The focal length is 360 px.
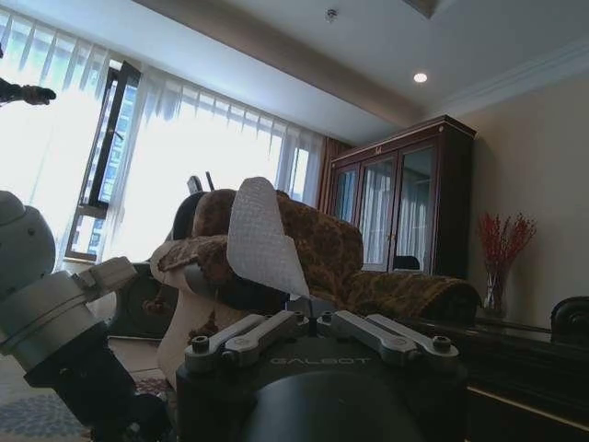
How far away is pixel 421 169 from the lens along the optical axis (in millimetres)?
3097

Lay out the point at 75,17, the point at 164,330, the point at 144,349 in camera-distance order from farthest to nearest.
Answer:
the point at 75,17
the point at 164,330
the point at 144,349

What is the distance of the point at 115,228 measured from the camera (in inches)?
125.58

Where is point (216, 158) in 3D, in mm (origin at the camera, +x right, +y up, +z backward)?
(-751, 663, -3700)

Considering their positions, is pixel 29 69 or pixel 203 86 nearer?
pixel 29 69

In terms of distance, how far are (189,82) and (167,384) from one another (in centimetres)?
291.7

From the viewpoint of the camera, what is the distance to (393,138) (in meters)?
3.400

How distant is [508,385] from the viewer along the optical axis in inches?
23.26

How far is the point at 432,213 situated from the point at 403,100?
139.2cm

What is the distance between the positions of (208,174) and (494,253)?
2.169 m

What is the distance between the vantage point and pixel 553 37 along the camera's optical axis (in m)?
2.557

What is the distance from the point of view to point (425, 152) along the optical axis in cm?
308.1

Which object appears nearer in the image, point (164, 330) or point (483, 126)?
point (164, 330)

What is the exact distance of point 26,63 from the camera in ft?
9.621

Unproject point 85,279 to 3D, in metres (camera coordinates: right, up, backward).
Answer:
(-0.189, -0.052, -0.330)

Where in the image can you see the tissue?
[262, 236]

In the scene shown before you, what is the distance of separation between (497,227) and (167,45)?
9.706ft

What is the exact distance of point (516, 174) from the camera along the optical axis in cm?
277.1
